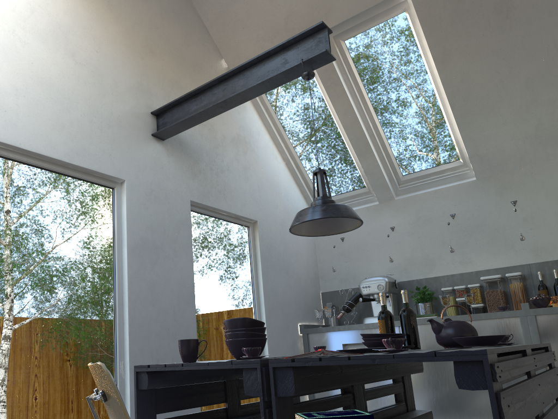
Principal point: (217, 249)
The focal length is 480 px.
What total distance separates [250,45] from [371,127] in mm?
1458

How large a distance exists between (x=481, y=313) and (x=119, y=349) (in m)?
2.93

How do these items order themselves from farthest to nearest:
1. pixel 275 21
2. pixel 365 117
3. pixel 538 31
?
pixel 365 117
pixel 275 21
pixel 538 31

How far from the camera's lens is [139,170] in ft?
12.0

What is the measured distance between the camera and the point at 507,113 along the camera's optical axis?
415 cm

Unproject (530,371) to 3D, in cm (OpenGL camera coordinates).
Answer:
(122, -48, -188)

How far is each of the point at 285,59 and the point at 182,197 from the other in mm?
1402

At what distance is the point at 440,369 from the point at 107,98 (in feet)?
11.5

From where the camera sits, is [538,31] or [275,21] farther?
[275,21]

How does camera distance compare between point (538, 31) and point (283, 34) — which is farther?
point (283, 34)

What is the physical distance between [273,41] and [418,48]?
1.31 m

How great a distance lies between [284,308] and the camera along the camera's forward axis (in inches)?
192

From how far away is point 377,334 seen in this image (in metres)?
2.46

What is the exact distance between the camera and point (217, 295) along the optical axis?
4.23 metres

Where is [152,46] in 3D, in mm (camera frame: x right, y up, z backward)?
(-556, 1737, -4071)

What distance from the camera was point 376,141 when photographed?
16.0 feet

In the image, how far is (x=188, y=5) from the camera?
4.59 metres

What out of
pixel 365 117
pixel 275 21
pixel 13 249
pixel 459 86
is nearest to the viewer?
pixel 13 249

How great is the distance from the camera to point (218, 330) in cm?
415

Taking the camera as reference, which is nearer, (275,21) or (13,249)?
(13,249)

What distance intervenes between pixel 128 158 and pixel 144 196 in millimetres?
302

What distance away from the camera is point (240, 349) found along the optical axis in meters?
2.43

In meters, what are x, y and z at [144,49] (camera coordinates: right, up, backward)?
(-0.61, 1.68, -3.98)
